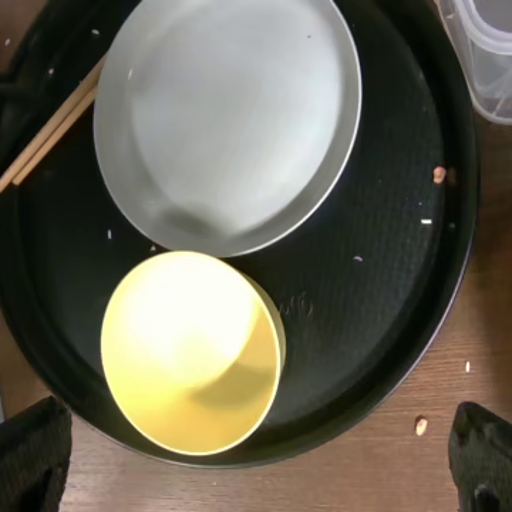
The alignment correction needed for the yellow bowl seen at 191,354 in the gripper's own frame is 0.046 m left and 0.120 m down.
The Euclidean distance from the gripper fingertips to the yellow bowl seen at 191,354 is 0.224 m.
